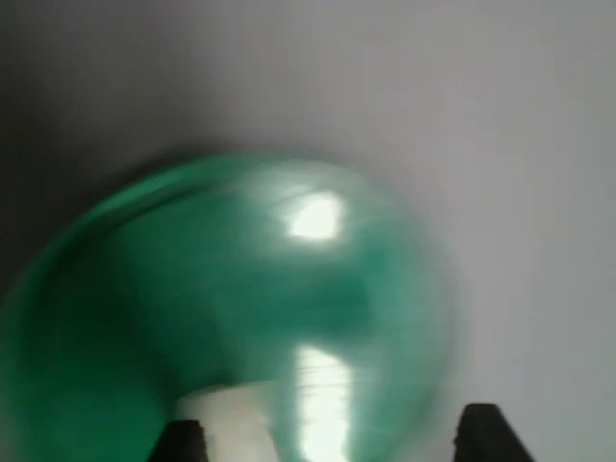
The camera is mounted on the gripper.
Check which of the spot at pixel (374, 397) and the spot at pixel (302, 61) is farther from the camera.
The spot at pixel (374, 397)
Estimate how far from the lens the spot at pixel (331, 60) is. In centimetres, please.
12.8 cm
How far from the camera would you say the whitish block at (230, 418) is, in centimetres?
14.5 cm
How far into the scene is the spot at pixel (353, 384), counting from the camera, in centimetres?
15.0 cm
